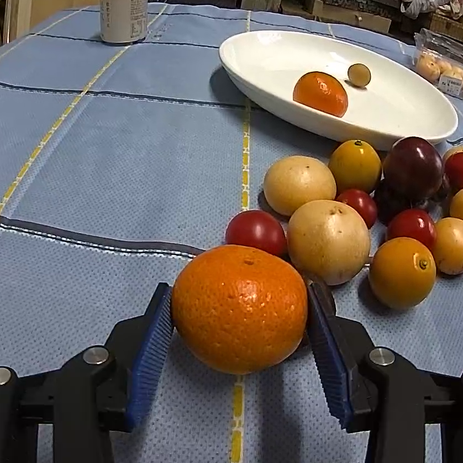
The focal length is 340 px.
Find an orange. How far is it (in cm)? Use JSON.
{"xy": [237, 298], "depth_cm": 9.9}
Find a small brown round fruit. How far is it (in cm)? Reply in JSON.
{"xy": [458, 243], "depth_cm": 17.9}
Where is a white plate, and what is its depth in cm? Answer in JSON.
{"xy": [399, 104], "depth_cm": 35.2}
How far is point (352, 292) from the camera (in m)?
0.17
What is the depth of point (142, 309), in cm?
15.2
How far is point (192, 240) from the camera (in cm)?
18.6
